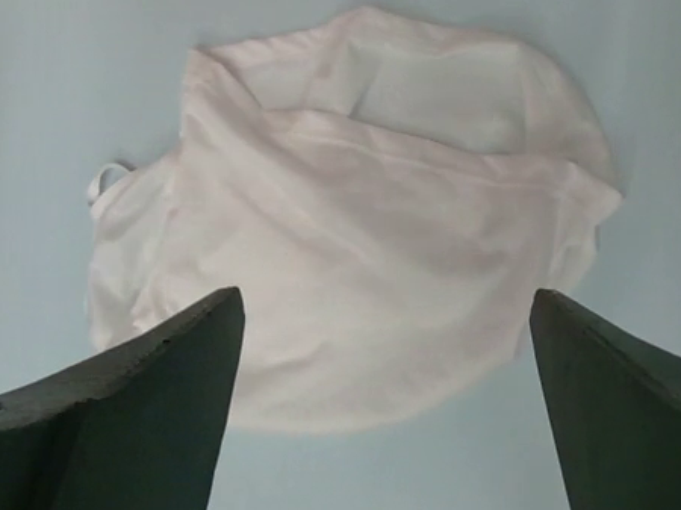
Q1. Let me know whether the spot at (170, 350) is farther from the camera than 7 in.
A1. no

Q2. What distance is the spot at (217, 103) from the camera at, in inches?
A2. 15.0 in

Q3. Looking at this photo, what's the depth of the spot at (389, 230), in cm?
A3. 34.6 cm

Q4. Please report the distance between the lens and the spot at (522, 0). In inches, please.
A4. 12.3 in

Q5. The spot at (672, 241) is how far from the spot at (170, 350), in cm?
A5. 26.7 cm

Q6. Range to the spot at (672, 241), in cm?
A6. 28.5 cm

